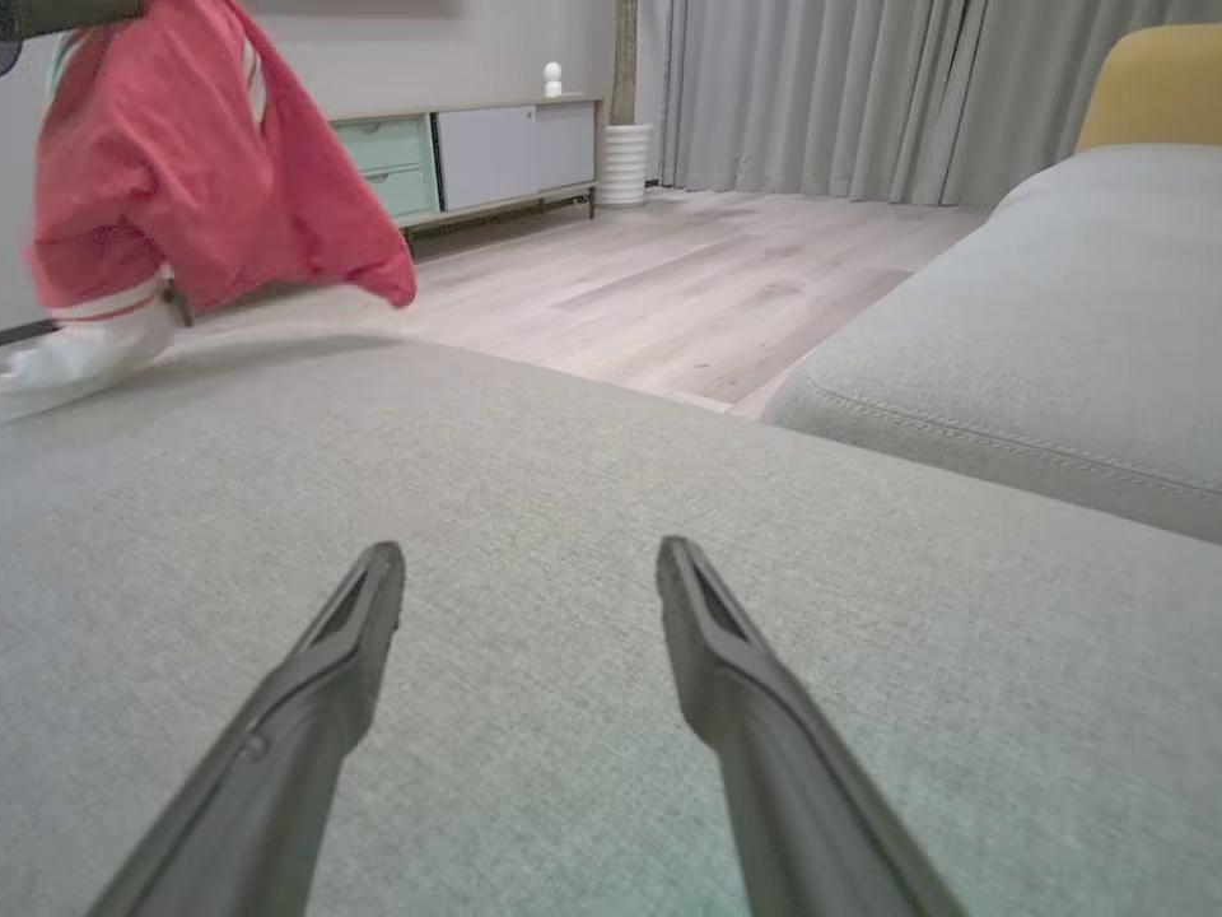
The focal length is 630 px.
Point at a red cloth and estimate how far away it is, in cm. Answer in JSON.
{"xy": [206, 192], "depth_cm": 37.6}
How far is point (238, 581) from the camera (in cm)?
22.2
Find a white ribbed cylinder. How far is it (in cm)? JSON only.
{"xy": [619, 192], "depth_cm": 307.5}
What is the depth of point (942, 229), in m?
2.429
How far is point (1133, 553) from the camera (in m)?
0.217
